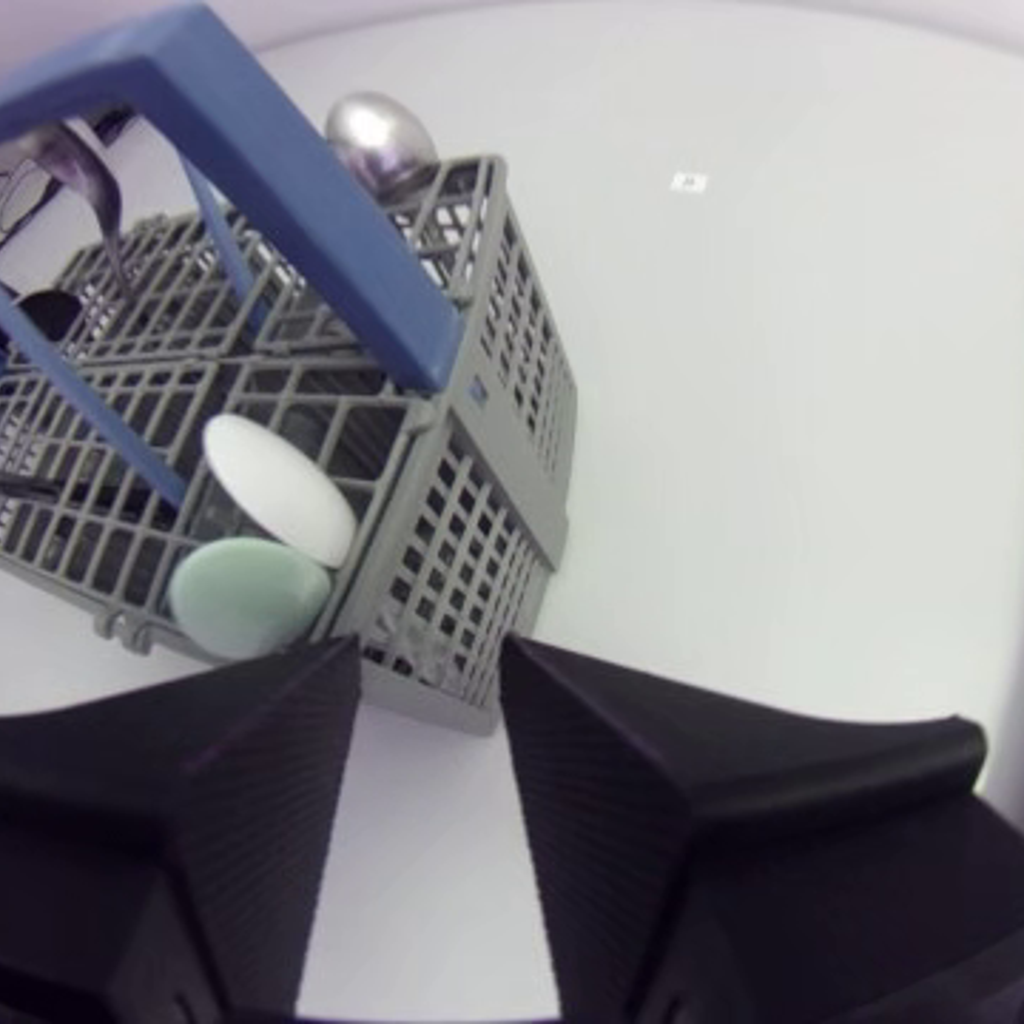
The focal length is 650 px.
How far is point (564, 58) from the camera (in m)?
0.40
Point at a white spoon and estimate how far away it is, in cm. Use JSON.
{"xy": [277, 487], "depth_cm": 11.1}
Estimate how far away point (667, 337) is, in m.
0.26
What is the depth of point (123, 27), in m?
0.07
